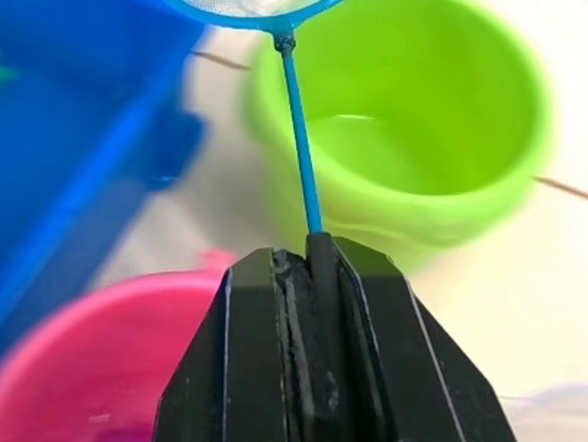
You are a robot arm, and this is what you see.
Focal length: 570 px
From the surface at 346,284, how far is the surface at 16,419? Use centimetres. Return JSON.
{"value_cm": 12.6}
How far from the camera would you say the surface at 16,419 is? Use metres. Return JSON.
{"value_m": 0.156}
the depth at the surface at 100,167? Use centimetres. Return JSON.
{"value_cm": 18.4}
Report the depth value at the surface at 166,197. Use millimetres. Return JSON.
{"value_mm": 264}
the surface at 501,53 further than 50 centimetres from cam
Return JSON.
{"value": false}
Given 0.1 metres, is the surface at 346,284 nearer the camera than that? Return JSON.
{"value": true}
